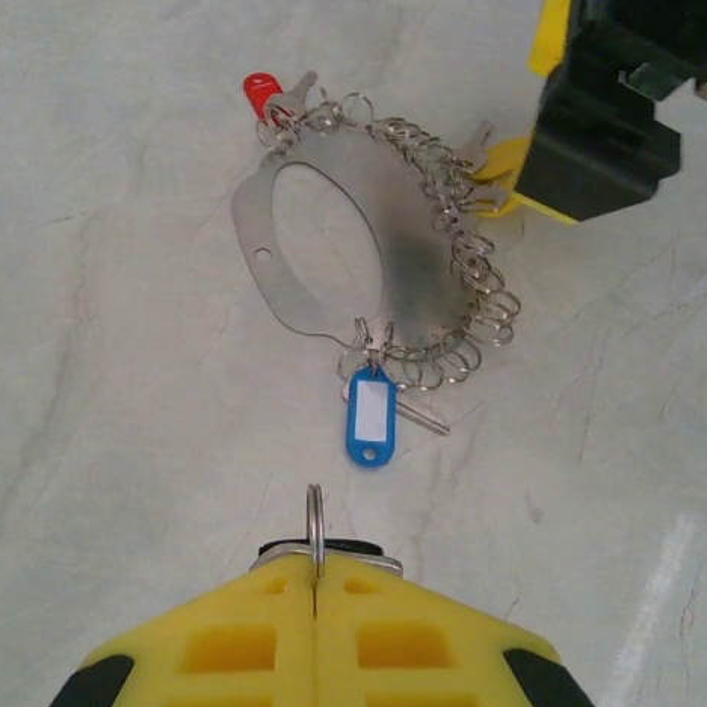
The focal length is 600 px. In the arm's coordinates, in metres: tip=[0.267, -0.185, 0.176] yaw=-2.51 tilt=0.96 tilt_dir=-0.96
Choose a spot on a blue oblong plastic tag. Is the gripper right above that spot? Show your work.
Blue oblong plastic tag: at (370, 420)
Spot straight below the gripper: (306, 650)
Gap right in the picture ~ 0.030 m
Gap up in the picture ~ 0.096 m
Picture right, in the arm's axes = (cos(yaw), sin(yaw)) = (cos(-2.51), sin(-2.51)) = (-0.807, -0.590)
Picture up, in the arm's axes = (-sin(yaw), cos(yaw)) = (0.590, -0.807)
Move = gap right * picture right + gap up * picture up = 0.030 * (-0.807, -0.590) + 0.096 * (0.590, -0.807) = (0.032, -0.095) m
Goal = tip + move = (0.267, -0.185) + (0.032, -0.095) = (0.299, -0.280) m
Length of the move = sqrt(0.032**2 + (-0.095)**2) = 0.100 m
Lined up (within 0.02 m)? 0.100 >= 0.02, so no
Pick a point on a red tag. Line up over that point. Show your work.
Red tag: at (260, 95)
Spot straight below the gripper: (306, 650)
Gap right in the picture ~ -0.027 m
Gap up in the picture ~ 0.314 m
Picture right, in the arm's axes = (cos(yaw), sin(yaw)) = (cos(-2.51), sin(-2.51)) = (-0.807, -0.590)
Picture up, in the arm's axes = (-sin(yaw), cos(yaw)) = (0.590, -0.807)
Move = gap right * picture right + gap up * picture up = -0.027 * (-0.807, -0.590) + 0.314 * (0.590, -0.807) = (0.207, -0.237) m
Goal = tip + move = (0.267, -0.185) + (0.207, -0.237) = (0.474, -0.422) m
Length of the move = sqrt(0.207**2 + (-0.237)**2) = 0.315 m
Lined up to begin with (within 0.02 m)? 0.315 >= 0.02, so no
